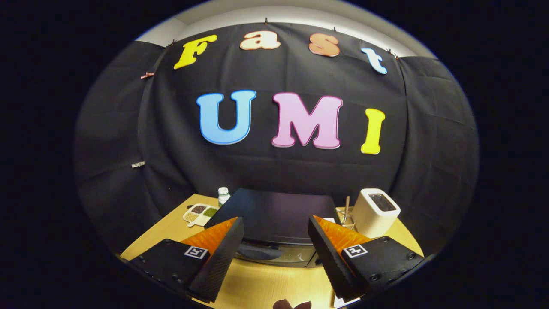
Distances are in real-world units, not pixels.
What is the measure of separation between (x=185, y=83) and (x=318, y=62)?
792 mm

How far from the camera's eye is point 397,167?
0.74 meters

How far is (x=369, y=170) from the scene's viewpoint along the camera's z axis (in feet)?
2.45

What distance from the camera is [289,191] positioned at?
775mm

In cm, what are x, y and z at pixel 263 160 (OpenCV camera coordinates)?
(-7.4, 0.4, 73.1)

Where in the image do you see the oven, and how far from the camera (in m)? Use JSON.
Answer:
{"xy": [274, 214], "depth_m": 0.321}

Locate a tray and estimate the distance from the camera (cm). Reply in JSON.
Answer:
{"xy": [200, 213], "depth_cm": 50.3}

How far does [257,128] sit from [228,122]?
0.16 meters

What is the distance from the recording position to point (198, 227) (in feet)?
1.41

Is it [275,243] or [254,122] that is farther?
[254,122]

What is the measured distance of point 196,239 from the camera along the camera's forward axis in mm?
82

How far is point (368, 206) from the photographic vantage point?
41.2cm

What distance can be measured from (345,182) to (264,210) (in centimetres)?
60.9

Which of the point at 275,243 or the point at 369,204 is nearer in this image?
the point at 275,243

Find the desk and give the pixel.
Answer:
(265,285)

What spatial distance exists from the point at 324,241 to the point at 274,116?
0.67 metres

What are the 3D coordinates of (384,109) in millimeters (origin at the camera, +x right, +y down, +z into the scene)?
(670, -364, 641)

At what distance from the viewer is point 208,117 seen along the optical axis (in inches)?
25.90

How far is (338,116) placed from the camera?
0.67 meters

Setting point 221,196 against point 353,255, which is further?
point 221,196
